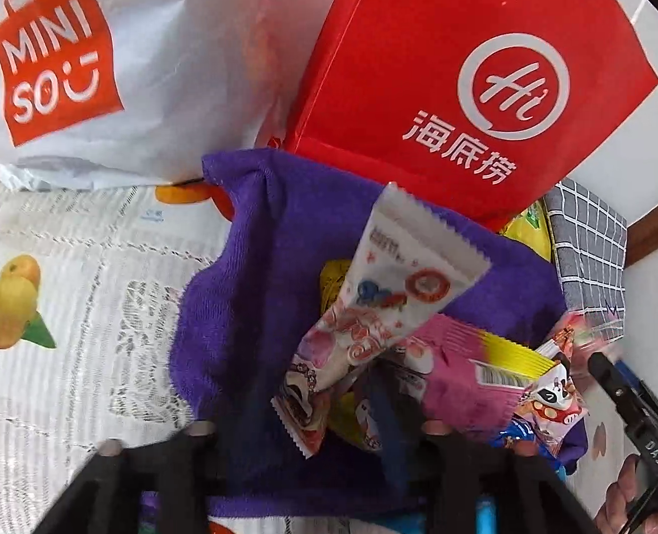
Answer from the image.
### Out of pixel (315,408) and pixel (529,201), which is closer in?
(A) pixel (529,201)
(B) pixel (315,408)
B

### Looking at this photo, what's the depth of pixel (207,448)?
(A) 1 inch
(B) 3 inches
B

### does pixel (227,501) exceed 8 inches in distance from the camera
(A) Yes
(B) No
B

### Could you estimate how far pixel (494,101) is from the camera?
(A) 10 inches
(B) 6 inches
B

### When you look at this picture and think about how far things are from the camera, which would you say is nearer, pixel (417,139) or pixel (285,59)?
(A) pixel (417,139)
(B) pixel (285,59)
A

### What's the straight distance from pixel (417,139) over to pixel (207,448)?
(A) 15 inches
(B) 8 inches
(C) 52 inches
(D) 28 inches
B

